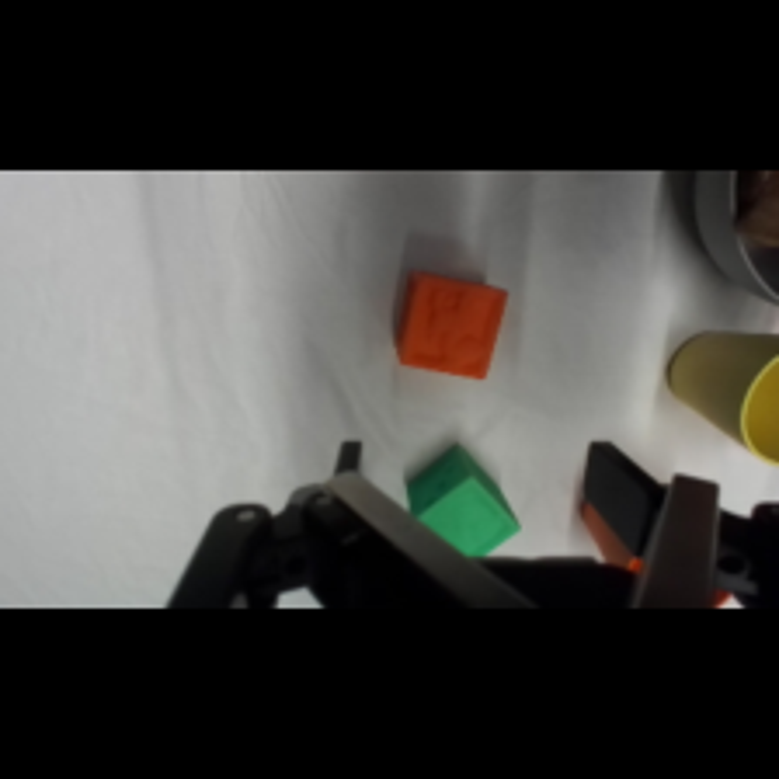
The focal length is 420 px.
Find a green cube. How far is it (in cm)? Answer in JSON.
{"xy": [457, 499], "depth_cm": 28.8}
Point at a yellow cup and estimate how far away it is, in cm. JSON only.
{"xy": [732, 380], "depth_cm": 25.8}
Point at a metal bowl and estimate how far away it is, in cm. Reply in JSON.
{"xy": [711, 189], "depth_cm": 24.9}
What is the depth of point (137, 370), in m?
0.305
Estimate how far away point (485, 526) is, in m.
0.295
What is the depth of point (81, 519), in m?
0.337
